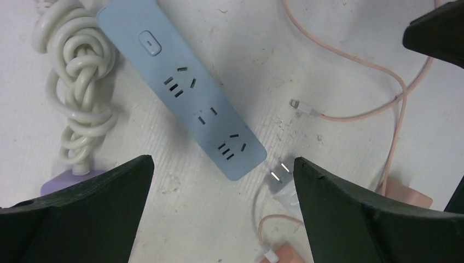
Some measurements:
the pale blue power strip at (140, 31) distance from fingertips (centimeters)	11
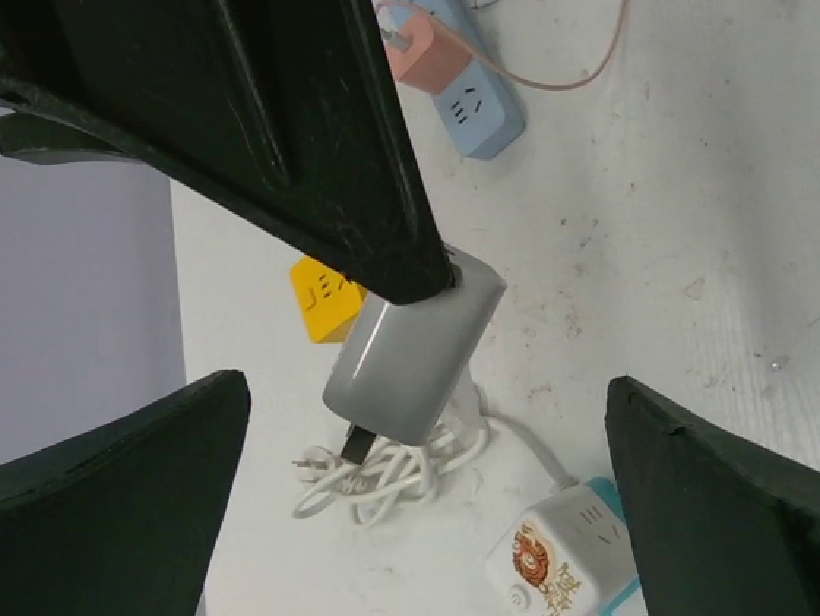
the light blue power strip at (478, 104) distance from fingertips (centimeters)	31
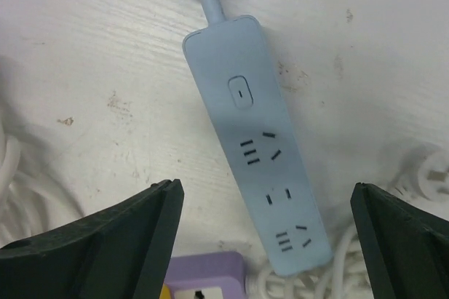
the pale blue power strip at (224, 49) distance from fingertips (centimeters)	8
